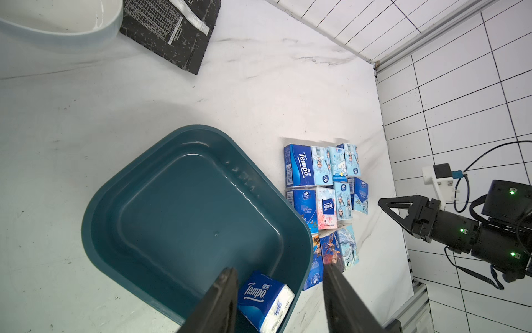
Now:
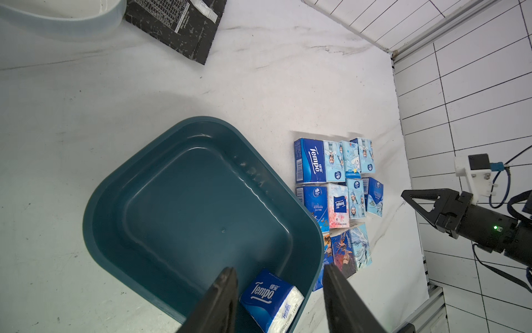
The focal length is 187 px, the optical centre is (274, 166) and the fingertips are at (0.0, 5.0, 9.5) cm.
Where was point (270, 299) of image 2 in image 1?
[262, 298]
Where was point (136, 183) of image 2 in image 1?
[131, 189]
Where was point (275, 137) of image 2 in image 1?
[265, 143]
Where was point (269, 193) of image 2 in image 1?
[260, 196]
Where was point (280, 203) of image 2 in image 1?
[271, 206]
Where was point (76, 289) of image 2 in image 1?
[70, 295]
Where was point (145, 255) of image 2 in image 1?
[140, 260]
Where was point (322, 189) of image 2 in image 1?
[310, 192]
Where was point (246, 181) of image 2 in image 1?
[238, 186]
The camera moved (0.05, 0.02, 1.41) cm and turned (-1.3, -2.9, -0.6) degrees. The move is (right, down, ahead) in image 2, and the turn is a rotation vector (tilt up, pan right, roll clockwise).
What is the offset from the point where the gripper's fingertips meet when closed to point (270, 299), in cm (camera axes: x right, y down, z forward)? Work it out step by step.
Same point in image 1: (262, 298)
Lens distortion: small
Corrected for the turn = (262, 298) rotated by (1.3, 2.9, 0.6) degrees = (270, 291)
Shift in y = 291 - 299 = -8 px, too small to triangulate
Estimated depth ≈ 21.5 cm
Right of the camera ≈ -0.6 cm
Down from the camera ≈ 14.3 cm
From the fingertips = (right, down, depth) - fingertips = (-0.6, 14.3, 21.5) - (0.0, 5.0, 9.5) = (-0.6, 9.3, 12.0) cm
Would closing now pinch that exact spot? no
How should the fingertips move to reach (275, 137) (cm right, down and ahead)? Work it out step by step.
Same point in image 1: (265, 143)
Lens distortion: small
Corrected for the turn = (265, 143) rotated by (1.3, 2.9, 0.6) degrees = (275, 139)
Shift in y = 139 - 137 = 2 px, too small to triangulate
Estimated depth ≈ 32.5 cm
Right of the camera ≈ 0.0 cm
Down from the camera ≈ -4.8 cm
From the fingertips = (right, down, depth) - fingertips = (0.0, -4.8, 32.5) - (0.0, 5.0, 9.5) = (0.0, -9.8, 23.0) cm
Would closing now pinch that exact spot? no
